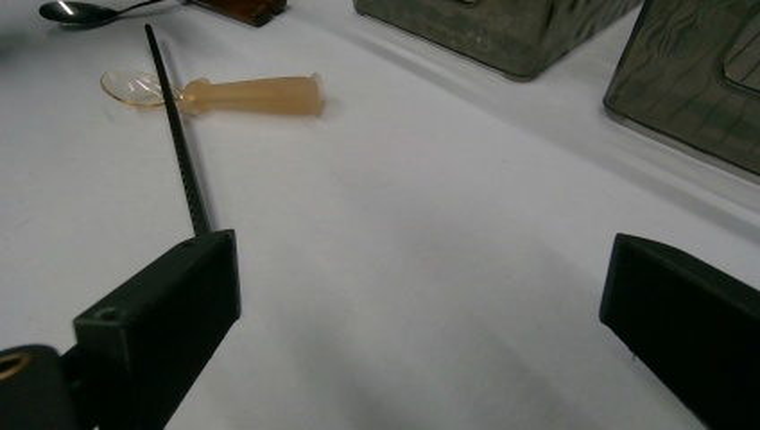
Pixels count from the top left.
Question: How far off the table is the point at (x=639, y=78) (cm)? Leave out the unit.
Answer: 2.1

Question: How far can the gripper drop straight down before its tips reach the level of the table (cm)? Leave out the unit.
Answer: 3.4

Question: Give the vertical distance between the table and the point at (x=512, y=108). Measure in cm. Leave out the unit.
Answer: 0.0

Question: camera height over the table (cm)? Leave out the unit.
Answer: 12.6

